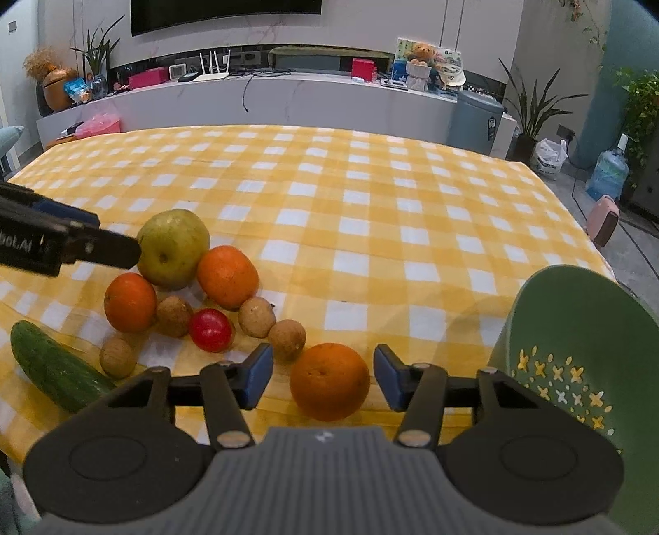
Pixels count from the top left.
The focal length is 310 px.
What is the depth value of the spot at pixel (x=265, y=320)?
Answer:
Approx. 0.20m.
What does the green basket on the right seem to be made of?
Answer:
It seems to be made of plastic.
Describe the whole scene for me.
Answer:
A robot gripper reaches over a table covered with a checked cloth, where assorted fruit and a cucumber lie near a green basket. Another dark robotic arm comes in from the left. Behind the table is a living area with a long low console, a wall-mounted screen and several potted plants.
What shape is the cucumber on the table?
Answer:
Long and rounded, like a cylinder
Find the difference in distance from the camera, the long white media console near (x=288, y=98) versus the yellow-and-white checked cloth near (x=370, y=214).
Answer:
Approx. 1.14m.
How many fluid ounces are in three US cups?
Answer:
Three US cups equal 24 US fluid ounces.
